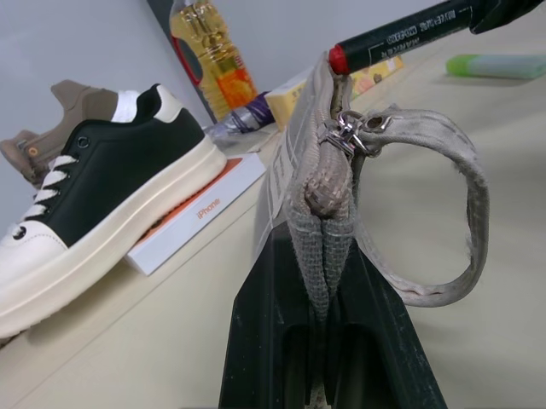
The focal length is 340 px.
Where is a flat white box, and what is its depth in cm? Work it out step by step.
Location: (192, 209)
Opposite edges: (135, 268), (258, 156)
Size in pixels = √((258 − 135)² + (268 − 156)²) = 166 px
Actual size ≈ 17.7 cm
Distance = focal length × actual size ÷ size in pixels = 340 × 17.7 ÷ 166 = 36.3 cm
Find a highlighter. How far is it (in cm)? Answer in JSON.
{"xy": [499, 65], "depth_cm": 32.6}
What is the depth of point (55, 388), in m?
0.232
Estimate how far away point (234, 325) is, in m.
0.060
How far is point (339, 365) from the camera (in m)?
0.063
